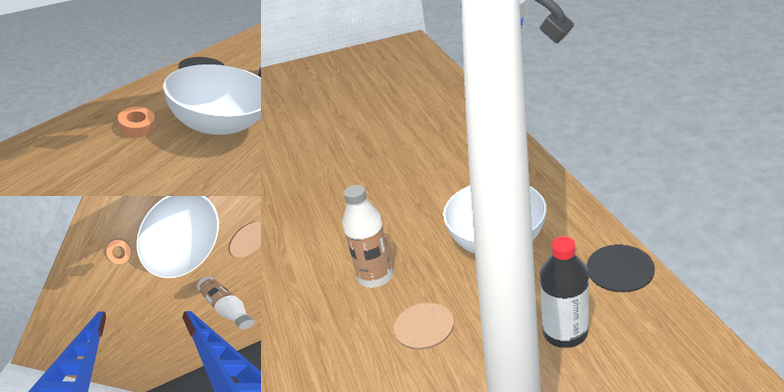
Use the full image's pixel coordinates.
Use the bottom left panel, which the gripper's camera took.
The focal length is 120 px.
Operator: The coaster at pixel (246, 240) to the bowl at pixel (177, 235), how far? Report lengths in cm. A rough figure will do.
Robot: 18
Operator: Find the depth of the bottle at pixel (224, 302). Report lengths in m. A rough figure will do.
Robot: 0.29
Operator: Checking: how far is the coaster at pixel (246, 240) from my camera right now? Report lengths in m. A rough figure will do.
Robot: 0.31
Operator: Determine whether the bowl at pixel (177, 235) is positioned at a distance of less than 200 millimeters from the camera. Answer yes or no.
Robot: no
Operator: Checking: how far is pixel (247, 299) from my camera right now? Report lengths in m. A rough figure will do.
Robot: 0.43
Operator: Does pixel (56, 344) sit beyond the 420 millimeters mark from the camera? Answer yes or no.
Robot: yes
